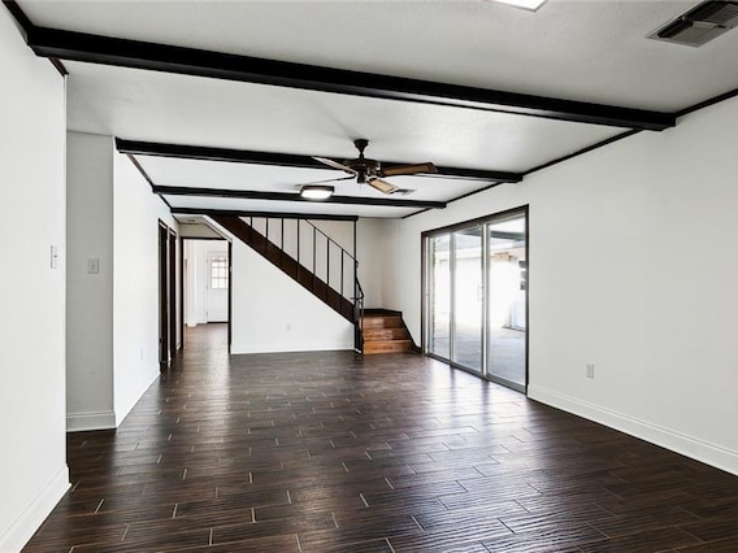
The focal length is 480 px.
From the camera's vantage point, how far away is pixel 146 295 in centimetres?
560

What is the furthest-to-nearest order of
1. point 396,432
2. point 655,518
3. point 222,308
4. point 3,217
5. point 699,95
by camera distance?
point 222,308
point 396,432
point 699,95
point 655,518
point 3,217

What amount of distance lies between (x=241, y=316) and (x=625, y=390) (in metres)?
6.31

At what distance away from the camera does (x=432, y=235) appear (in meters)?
8.11

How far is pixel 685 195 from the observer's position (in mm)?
3583

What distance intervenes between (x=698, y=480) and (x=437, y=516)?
1.82 m

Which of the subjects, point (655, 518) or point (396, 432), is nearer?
point (655, 518)

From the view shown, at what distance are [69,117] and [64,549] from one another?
303 centimetres

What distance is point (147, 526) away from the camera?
2468mm

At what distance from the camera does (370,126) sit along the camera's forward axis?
3.94 metres

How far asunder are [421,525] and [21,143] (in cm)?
277

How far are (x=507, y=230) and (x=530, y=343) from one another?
4.95 feet

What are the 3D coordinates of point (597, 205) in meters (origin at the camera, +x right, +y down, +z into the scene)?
(2.12, -0.66, 4.45)

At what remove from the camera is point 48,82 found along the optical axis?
2.68 metres

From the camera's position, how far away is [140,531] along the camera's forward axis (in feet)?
7.93

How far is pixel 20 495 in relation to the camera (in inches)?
89.4

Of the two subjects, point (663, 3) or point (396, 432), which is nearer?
point (663, 3)

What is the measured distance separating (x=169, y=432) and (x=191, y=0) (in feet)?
10.7

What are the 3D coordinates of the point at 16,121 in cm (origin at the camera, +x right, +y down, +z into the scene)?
(-167, -73, 225)

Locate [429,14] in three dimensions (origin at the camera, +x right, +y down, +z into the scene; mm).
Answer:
(287, -1242, 2271)

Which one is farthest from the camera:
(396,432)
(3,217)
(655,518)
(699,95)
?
(396,432)

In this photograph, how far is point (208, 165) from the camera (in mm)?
5186
